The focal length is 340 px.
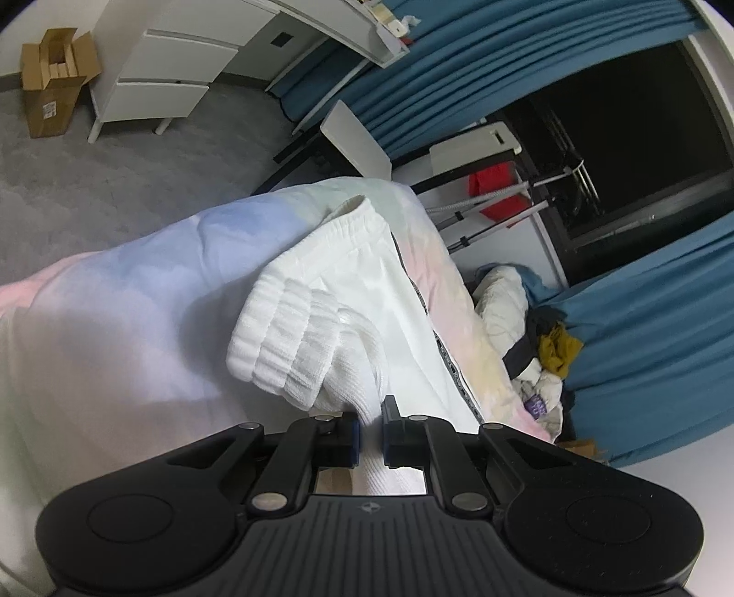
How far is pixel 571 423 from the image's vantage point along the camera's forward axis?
1.861m

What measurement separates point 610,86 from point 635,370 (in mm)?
1654

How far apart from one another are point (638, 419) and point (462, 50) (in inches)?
94.84

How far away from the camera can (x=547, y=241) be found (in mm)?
1615

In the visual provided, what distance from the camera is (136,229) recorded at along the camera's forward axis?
0.852 meters

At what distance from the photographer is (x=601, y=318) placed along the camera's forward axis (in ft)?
5.059

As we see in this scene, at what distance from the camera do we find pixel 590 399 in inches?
70.52

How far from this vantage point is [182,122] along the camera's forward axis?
1096mm

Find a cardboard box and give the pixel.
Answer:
(50, 92)

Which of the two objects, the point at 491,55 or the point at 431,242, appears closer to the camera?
the point at 431,242

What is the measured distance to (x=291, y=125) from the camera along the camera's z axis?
1.761 m

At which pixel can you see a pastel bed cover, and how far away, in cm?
[114,299], 17.8 cm

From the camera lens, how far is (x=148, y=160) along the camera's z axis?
0.935 metres

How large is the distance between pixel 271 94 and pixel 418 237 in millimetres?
1763

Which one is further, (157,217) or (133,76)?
(157,217)

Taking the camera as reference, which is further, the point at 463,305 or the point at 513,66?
the point at 513,66

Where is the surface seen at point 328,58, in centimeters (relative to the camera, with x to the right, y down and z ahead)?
(-26.3, -149.6, 152.3)

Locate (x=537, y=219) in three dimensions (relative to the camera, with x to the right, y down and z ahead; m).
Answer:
(0.843, -0.529, 1.595)

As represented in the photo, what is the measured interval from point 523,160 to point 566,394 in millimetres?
1257
